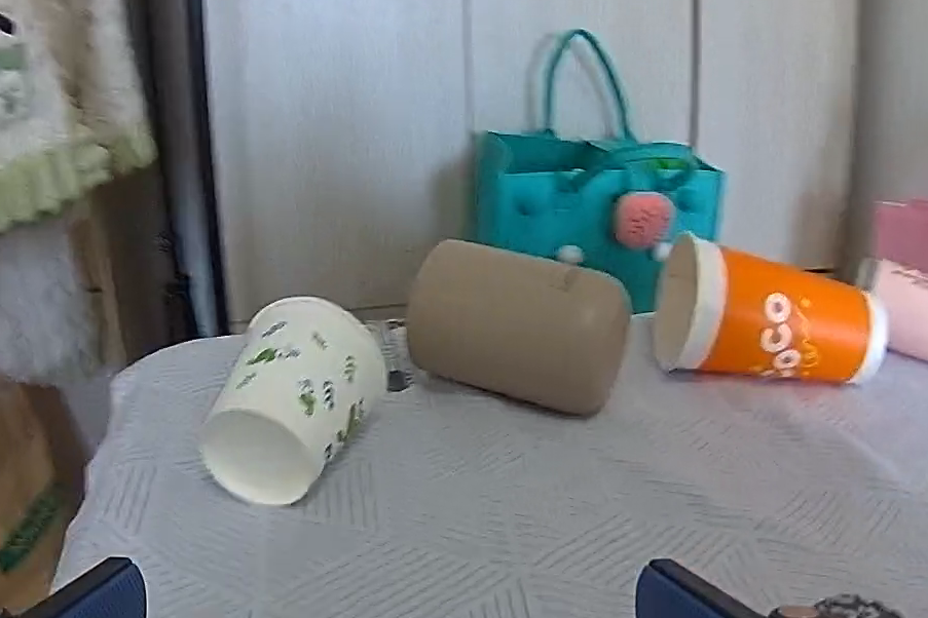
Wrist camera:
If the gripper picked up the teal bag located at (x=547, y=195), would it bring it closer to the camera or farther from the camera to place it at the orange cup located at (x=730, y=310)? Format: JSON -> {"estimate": "closer"}
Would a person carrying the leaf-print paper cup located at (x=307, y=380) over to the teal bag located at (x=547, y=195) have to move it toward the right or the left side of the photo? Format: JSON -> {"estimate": "right"}
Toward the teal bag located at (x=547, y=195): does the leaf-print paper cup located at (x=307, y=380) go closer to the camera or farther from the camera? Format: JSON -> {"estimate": "farther"}
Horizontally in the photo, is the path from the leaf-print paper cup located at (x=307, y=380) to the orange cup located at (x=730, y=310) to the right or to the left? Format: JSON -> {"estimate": "right"}
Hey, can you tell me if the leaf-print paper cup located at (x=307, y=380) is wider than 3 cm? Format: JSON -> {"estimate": true}
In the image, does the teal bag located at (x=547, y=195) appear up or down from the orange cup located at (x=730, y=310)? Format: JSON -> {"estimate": "up"}
